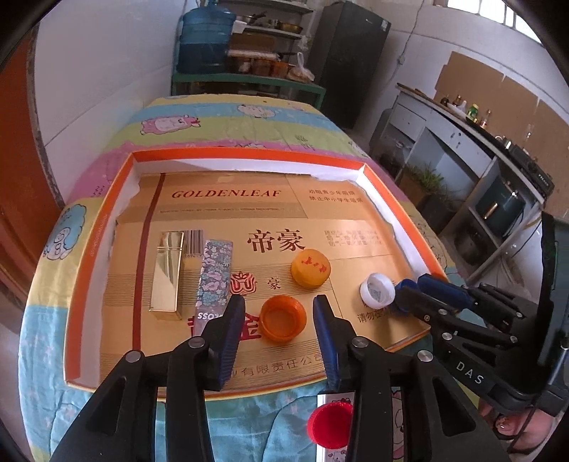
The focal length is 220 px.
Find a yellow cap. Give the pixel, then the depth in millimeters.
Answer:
(310,267), 161 millimeters

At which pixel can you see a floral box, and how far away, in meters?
(213, 275), 0.131 meters

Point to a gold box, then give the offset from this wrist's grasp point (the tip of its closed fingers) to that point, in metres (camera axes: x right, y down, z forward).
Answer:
[166, 274], offset (-0.072, -0.015, -0.005)

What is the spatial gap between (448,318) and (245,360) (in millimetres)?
136

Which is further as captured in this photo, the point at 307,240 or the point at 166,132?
the point at 166,132

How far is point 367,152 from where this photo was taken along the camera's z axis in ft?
6.035

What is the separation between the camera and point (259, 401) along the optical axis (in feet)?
0.347

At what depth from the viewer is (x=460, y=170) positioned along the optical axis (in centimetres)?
104.9

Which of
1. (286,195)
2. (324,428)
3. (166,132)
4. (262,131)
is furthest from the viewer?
(262,131)

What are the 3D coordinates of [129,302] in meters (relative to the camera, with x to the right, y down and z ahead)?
(-0.105, 0.042, 0.123)

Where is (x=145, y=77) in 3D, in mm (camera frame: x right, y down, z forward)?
(-372, -458, 386)

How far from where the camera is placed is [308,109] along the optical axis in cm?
55.1

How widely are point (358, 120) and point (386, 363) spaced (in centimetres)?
263.9

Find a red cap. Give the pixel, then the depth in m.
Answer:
(328,424), 0.087 m

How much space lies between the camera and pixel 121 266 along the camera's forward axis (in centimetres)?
13.5

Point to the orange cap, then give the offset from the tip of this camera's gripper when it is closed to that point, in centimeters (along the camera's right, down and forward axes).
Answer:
(282, 317), offset (0.1, 1.5, 1.0)

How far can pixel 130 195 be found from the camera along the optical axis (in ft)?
0.604

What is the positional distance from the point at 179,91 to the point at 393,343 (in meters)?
1.254

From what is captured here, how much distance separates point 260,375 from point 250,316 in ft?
0.134

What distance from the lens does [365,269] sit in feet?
0.621

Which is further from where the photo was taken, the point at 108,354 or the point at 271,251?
the point at 271,251

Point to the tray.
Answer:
(88, 256)

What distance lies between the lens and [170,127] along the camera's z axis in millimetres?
313
